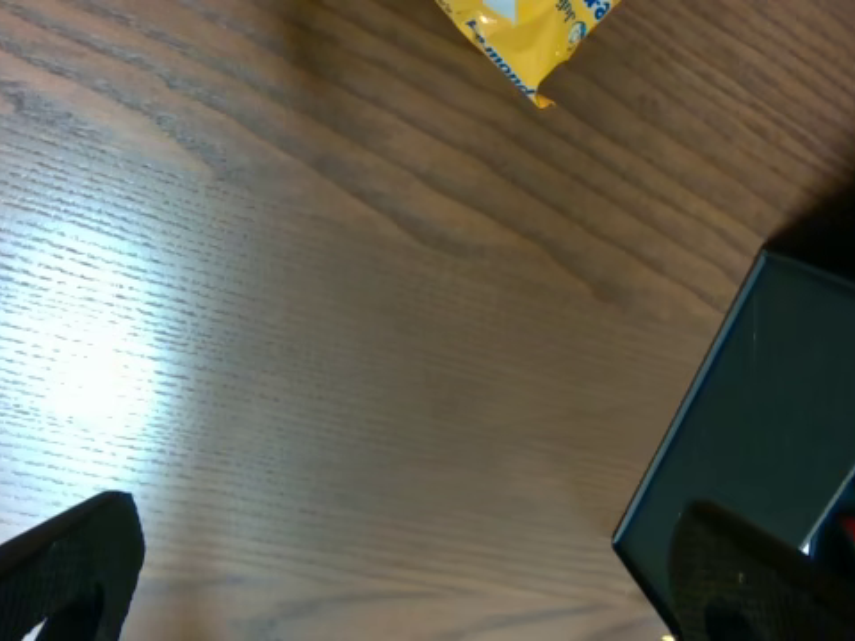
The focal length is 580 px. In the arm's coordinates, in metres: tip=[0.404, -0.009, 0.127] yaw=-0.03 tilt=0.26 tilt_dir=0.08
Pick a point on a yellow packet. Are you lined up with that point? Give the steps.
Yellow packet: pixel (529, 32)
Going straight down, the gripper lands at: (305, 263)
Offset right in the picture ≈ 0.070 m
Offset up in the picture ≈ 0.078 m
Picture right, in the arm's axes = (cos(yaw), sin(yaw)) = (cos(-0.03), sin(-0.03)) = (1.000, -0.030)
Picture up, in the arm's axes = (-sin(yaw), cos(yaw)) = (0.030, 1.000)
Move = offset right × picture right + offset up × picture up = 0.070 × (1.000, -0.030) + 0.078 × (0.030, 1.000) = (0.072, 0.076) m
New position = tip + move = (0.404, -0.009) + (0.072, 0.076) = (0.476, 0.067) m
Length of the move = √(0.072² + 0.076²) = 0.105 m
Lined up (within 0.02 m)? 0.105 ≥ 0.02, so no
